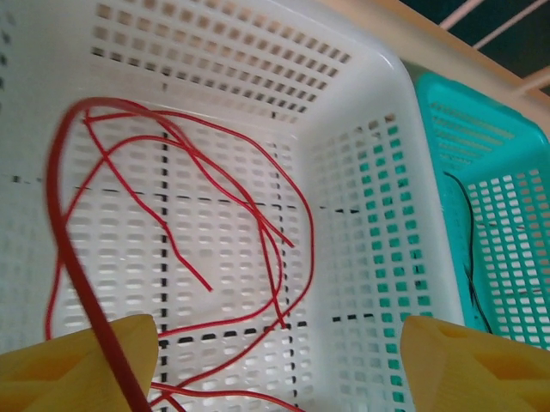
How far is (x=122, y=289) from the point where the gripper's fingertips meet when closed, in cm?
14.8

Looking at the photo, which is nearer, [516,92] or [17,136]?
[17,136]

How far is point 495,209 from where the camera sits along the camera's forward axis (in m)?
0.43

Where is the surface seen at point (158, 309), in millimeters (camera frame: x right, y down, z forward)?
(-74, 66, 219)

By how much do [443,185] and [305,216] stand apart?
0.362 ft

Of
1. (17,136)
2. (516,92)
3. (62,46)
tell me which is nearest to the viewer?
(17,136)

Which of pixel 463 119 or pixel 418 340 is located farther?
pixel 463 119

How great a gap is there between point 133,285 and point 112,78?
0.14 meters

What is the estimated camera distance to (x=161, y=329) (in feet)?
0.71

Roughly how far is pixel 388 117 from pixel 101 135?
8.04 inches

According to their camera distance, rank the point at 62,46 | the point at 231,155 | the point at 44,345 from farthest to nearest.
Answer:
the point at 231,155, the point at 62,46, the point at 44,345

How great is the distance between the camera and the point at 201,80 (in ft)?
0.80

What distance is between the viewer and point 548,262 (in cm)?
38.4

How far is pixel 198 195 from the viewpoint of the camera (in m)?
0.25

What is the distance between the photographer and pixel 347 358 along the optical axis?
260 millimetres

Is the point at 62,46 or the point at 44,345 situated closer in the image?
the point at 44,345

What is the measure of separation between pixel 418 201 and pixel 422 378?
0.17 meters

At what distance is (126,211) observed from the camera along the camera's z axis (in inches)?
8.64

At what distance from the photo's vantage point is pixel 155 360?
9.3 cm

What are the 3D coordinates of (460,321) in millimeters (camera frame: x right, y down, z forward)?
(119, 72, 215)

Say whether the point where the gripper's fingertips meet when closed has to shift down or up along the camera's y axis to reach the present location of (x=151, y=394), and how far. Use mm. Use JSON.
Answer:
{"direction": "down", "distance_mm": 76}

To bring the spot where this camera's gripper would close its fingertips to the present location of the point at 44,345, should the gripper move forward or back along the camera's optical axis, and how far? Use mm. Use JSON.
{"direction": "back", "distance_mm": 22}

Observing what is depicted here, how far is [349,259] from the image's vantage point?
269mm

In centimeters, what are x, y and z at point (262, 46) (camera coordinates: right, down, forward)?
(-0.7, -10.8, 22.8)

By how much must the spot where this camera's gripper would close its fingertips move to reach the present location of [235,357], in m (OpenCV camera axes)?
(-0.028, 0.069, 0.139)

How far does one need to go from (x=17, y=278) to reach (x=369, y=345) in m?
0.23

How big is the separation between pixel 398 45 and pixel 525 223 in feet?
0.89
